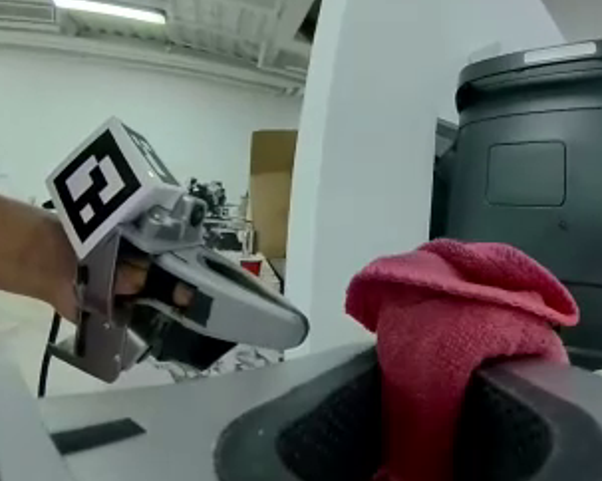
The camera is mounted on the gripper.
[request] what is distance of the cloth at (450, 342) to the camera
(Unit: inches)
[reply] Around 3.0 in.
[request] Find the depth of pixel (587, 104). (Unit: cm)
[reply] About 32.0 cm.
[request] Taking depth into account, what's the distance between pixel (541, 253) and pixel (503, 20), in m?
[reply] The distance is about 2.206 m.
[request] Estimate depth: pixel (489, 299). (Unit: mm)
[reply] Roughly 77 mm from the viewpoint.
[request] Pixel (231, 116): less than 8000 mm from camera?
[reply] yes
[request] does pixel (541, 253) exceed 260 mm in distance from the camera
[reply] yes
